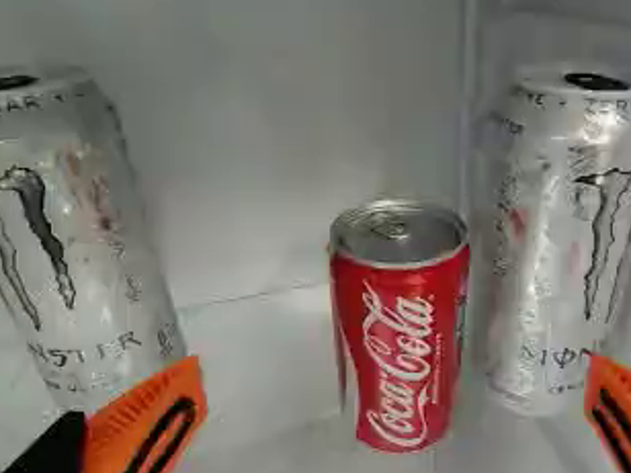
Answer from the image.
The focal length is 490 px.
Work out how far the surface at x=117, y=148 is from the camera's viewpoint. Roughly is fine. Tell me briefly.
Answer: I'd say 22 centimetres.
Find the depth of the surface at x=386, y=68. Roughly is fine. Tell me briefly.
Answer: It's about 31 centimetres away.
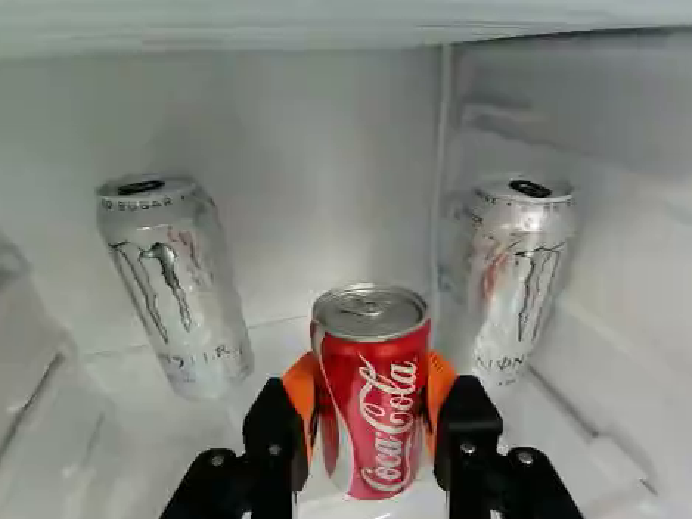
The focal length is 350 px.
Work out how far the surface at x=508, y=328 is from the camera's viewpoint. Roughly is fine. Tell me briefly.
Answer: I'd say 21 centimetres.
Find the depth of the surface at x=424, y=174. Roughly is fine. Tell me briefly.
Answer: It's about 35 centimetres away.
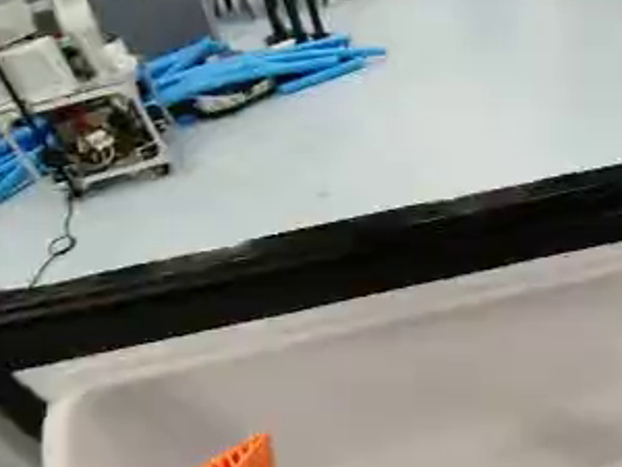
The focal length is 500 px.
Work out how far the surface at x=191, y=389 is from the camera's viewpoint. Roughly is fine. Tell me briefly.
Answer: I'd say 28 centimetres.
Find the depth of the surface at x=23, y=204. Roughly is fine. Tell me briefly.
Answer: It's about 278 centimetres away.
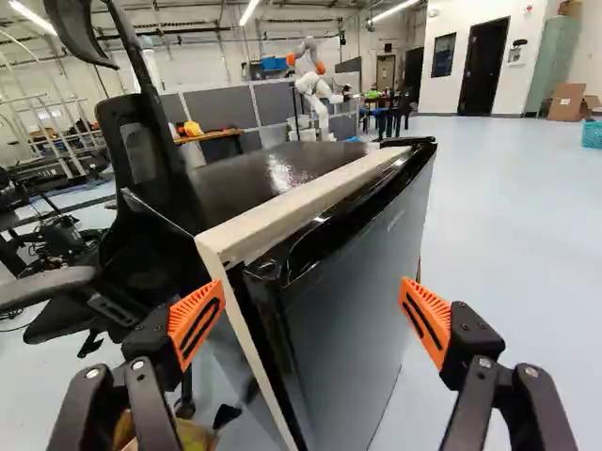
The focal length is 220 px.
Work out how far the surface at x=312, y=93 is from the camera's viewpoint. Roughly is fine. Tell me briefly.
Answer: I'd say 243 centimetres.
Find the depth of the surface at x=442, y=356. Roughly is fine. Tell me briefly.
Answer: It's about 12 centimetres away.
